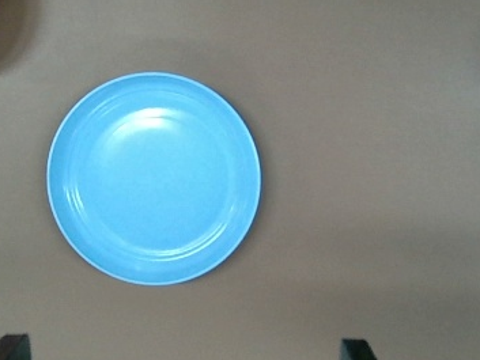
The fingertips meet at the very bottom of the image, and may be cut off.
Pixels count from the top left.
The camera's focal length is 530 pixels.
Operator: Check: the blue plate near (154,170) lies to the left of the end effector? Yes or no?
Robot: Yes.
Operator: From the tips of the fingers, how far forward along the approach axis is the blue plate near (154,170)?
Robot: 34.7 centimetres in the pointing direction.
